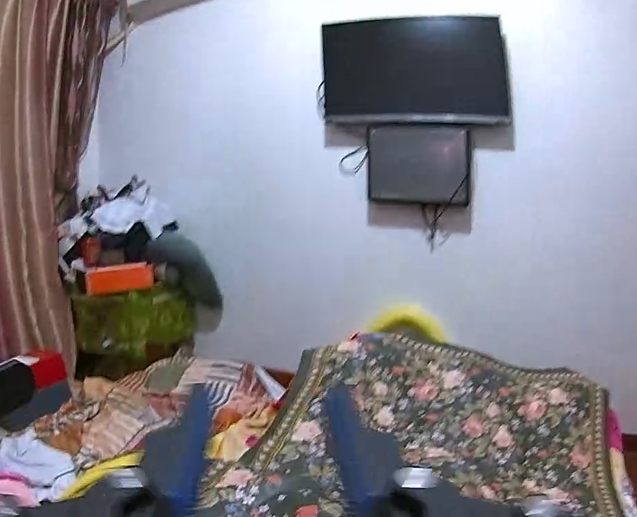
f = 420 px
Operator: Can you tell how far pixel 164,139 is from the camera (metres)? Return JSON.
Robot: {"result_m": 1.99}
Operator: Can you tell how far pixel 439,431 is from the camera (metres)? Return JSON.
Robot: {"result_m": 0.76}
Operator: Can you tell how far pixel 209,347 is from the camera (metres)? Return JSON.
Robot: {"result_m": 2.05}
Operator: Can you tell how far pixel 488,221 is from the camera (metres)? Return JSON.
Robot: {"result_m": 1.54}
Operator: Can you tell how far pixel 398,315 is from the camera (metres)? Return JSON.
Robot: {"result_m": 1.69}
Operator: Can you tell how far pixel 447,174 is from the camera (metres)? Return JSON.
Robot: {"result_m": 1.50}
